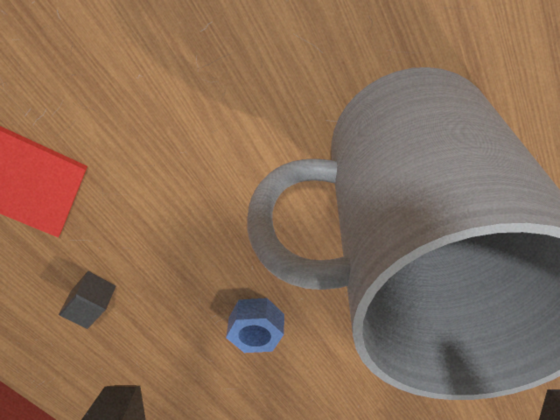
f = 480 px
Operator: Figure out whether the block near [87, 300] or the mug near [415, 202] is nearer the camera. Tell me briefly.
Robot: Going with the mug.
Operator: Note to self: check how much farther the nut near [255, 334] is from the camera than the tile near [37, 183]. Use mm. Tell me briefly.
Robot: Just about 62 mm.
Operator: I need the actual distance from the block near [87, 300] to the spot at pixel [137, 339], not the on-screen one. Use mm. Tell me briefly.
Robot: Somewhere around 66 mm.
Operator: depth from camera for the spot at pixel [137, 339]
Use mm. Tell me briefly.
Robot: 332 mm or so.
